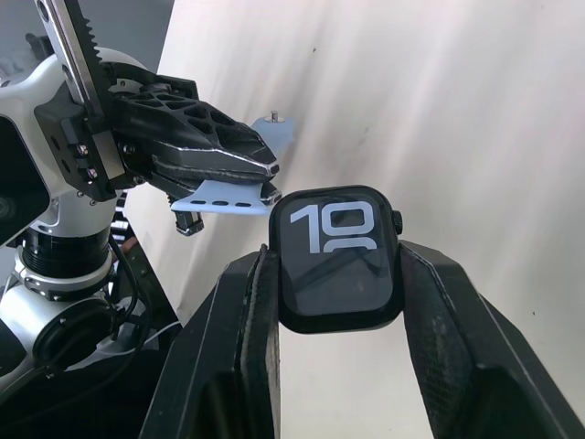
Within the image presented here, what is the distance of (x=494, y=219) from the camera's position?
143mm

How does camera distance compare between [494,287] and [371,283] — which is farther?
[494,287]

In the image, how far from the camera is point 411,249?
0.09 meters

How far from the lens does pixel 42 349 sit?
281 millimetres

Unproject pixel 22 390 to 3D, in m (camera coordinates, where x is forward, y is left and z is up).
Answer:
(0.301, 0.224, -0.142)

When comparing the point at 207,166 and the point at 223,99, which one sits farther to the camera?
the point at 223,99

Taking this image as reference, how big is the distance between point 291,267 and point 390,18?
17.3 cm

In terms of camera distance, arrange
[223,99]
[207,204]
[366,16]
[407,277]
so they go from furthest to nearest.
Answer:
[223,99] → [366,16] → [207,204] → [407,277]

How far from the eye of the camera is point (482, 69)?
0.510ft

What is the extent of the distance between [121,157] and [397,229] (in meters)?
0.11

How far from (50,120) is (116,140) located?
2.3cm

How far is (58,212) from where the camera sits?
251 millimetres

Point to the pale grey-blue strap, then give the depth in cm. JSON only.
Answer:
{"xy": [225, 197], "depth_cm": 11.7}

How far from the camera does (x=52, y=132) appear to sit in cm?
14.0

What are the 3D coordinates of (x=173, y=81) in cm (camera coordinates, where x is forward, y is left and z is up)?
(17.2, 5.6, 6.4)

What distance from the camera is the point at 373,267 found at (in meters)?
0.09

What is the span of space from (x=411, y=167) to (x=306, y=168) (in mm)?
81

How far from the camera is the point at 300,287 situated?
9.3 centimetres
